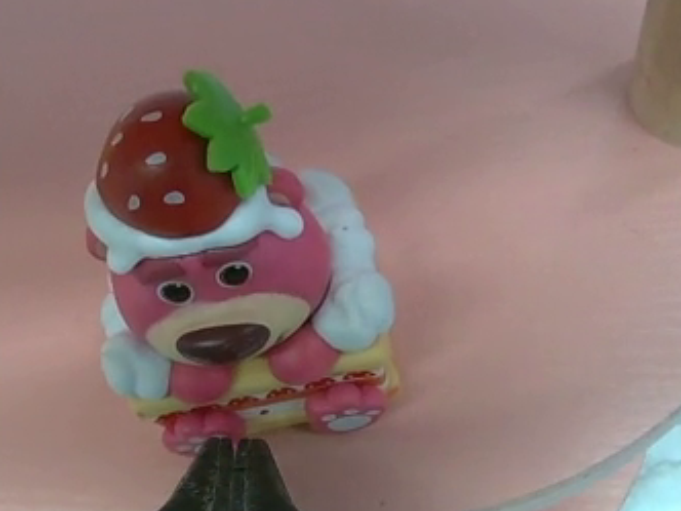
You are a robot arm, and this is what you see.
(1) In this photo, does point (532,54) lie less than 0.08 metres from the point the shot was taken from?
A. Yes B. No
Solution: B
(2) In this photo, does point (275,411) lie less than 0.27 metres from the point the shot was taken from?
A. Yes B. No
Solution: A
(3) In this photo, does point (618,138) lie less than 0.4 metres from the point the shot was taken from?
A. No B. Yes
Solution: B
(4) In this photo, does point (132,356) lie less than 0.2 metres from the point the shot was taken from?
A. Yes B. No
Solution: A
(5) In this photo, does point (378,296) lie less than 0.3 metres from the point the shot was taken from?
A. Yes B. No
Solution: A
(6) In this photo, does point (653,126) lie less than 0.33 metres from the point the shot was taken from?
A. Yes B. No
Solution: A
